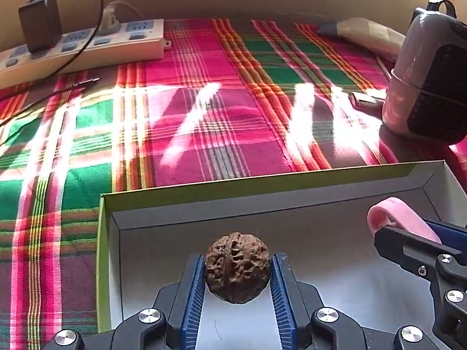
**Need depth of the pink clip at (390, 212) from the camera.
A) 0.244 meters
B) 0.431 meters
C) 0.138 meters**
C)

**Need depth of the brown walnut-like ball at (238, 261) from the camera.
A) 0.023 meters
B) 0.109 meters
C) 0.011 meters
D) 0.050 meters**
B)

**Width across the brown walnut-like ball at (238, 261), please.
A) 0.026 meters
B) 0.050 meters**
A)

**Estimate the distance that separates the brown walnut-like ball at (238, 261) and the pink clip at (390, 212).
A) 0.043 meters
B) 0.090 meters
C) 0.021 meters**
B)

